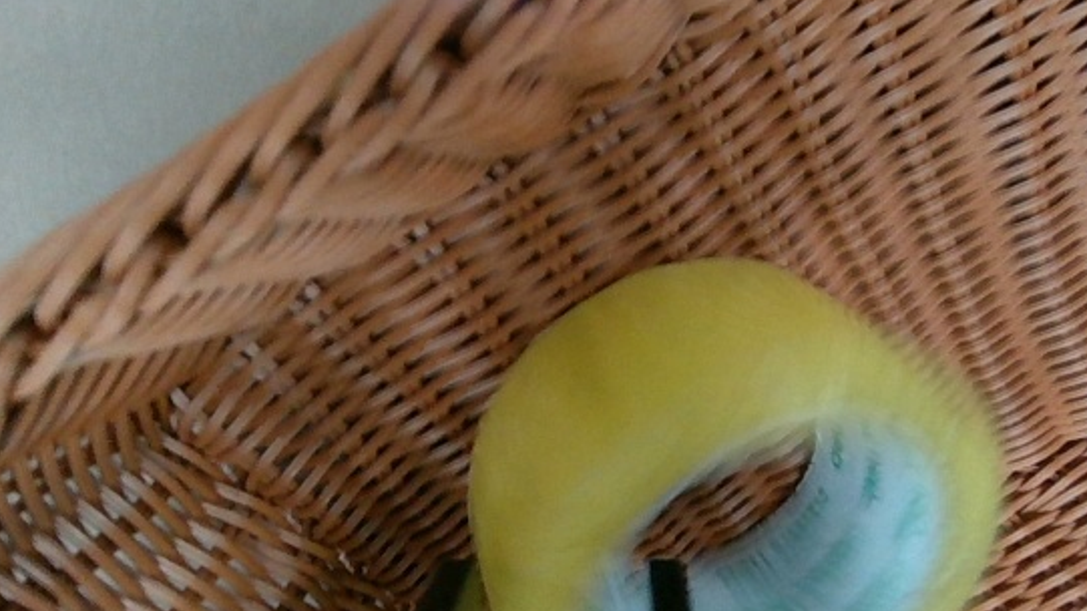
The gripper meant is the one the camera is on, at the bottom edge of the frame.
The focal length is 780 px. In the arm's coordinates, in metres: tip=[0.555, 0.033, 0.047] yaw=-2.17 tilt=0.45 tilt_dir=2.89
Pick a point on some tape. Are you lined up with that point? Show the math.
Tape: at (704, 384)
Spot straight below the gripper: (560, 604)
Offset right in the image: about 0.030 m
Offset up in the image: about 0.050 m
Image right, in the arm's axes = (cos(yaw), sin(yaw)) = (cos(-2.17), sin(-2.17)) = (-0.564, -0.826)
Image up, in the arm's axes = (-sin(yaw), cos(yaw)) = (0.826, -0.564)
Move = offset right * image right + offset up * image up = 0.030 * (-0.564, -0.826) + 0.050 * (0.826, -0.564) = (0.024, -0.053) m
Target = tip + move = (0.555, 0.033) + (0.024, -0.053) = (0.579, -0.020) m
Distance to move = sqrt(0.024^2 + (-0.053)^2) = 0.058 m
Lined up (within 0.02 m)? 0.058 >= 0.02, so no
